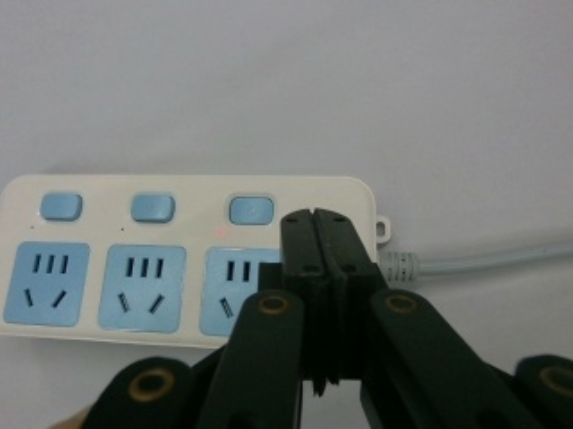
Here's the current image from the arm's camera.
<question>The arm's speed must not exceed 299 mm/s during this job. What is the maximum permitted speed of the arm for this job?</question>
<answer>299 mm/s.</answer>
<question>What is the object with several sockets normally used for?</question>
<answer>Supplying electricity to multiple devices.</answer>
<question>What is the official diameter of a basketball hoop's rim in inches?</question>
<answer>18 inches.</answer>
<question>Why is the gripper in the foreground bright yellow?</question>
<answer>The gripper is black, not yellow.</answer>
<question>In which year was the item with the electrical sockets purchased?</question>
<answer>The year of purchase cannot be determined from the photo.</answer>
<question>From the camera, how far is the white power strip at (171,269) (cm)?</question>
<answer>15.6</answer>
